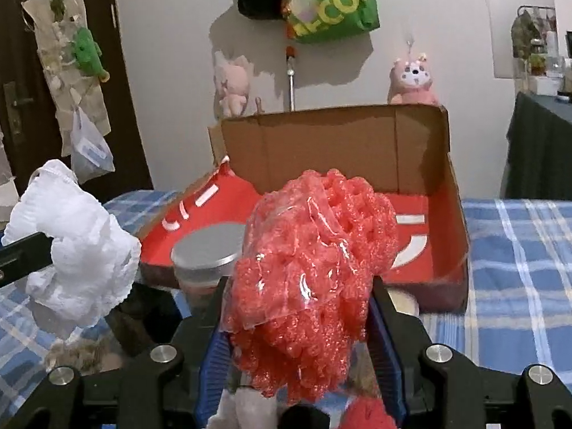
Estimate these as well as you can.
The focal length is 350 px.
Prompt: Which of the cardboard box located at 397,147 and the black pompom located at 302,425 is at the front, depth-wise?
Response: The black pompom is closer to the camera.

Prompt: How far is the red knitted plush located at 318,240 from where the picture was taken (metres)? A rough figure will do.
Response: It's roughly 0.10 m from the lens.

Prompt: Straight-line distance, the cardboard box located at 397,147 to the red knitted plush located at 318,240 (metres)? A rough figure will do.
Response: I get 0.43 m.

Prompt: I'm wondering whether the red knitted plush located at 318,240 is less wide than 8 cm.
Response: Yes

